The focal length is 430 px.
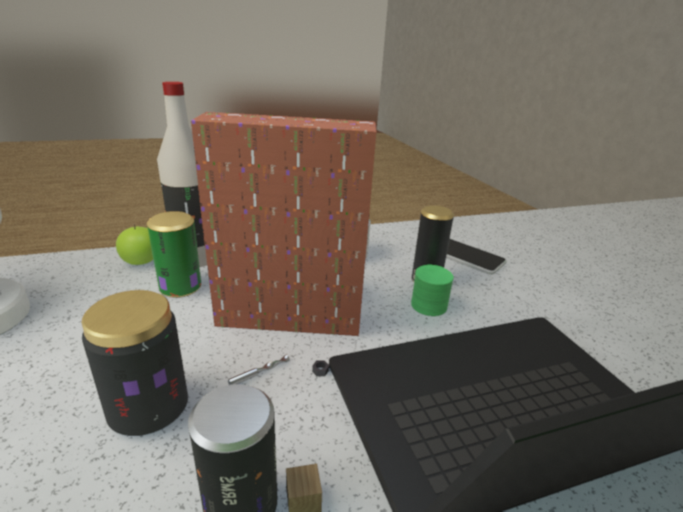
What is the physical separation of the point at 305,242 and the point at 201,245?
27.9 centimetres

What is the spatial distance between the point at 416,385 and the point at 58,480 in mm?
380

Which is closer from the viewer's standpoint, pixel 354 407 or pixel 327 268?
pixel 354 407

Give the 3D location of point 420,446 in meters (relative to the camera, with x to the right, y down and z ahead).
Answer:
(0.081, 0.197, 0.448)

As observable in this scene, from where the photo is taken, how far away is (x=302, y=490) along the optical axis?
383 millimetres

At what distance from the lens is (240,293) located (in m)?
0.594

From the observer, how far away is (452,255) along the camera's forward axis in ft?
2.746

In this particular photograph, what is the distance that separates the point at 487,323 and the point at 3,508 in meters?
0.603

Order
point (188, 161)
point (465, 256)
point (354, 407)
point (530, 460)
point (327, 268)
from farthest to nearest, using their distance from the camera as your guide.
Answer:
point (465, 256)
point (188, 161)
point (327, 268)
point (354, 407)
point (530, 460)

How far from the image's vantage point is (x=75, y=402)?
49.3 centimetres

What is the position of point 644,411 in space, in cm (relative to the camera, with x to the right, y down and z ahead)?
(18.1, 9.3, 26.0)

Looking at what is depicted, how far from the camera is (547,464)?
295mm

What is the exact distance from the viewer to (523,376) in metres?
0.546

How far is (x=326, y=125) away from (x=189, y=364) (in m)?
0.344

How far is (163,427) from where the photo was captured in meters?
0.460

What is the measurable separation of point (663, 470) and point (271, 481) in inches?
15.94

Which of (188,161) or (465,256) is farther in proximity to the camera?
(465,256)

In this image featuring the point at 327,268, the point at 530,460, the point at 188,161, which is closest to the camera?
the point at 530,460

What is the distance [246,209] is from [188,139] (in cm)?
22.7

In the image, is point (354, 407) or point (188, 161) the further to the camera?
point (188, 161)

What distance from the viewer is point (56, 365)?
0.542 m

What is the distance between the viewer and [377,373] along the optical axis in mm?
540

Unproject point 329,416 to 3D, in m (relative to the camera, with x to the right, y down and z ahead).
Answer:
(-0.013, 0.182, 0.492)
